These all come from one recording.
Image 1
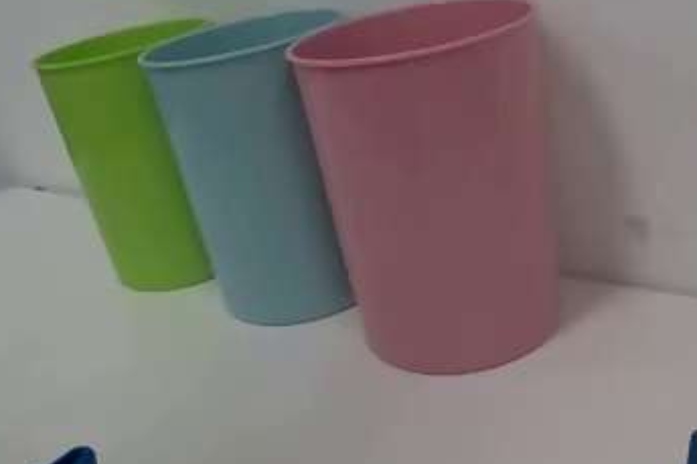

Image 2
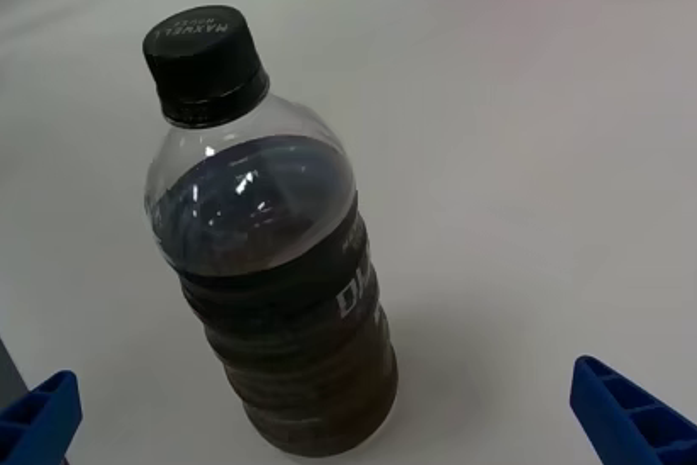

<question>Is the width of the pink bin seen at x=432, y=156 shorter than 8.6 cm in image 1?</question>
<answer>No</answer>
